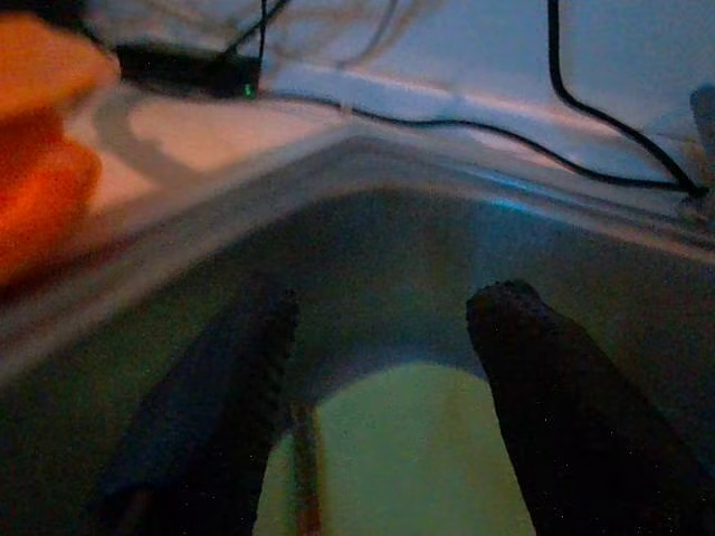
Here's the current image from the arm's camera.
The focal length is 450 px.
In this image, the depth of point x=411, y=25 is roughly 374 millimetres.
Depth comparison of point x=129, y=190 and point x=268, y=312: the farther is point x=129, y=190.
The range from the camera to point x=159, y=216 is 227 millimetres.
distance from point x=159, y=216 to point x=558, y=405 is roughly 212 millimetres
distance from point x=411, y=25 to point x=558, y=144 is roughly 158 millimetres
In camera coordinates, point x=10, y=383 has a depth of 138 millimetres.
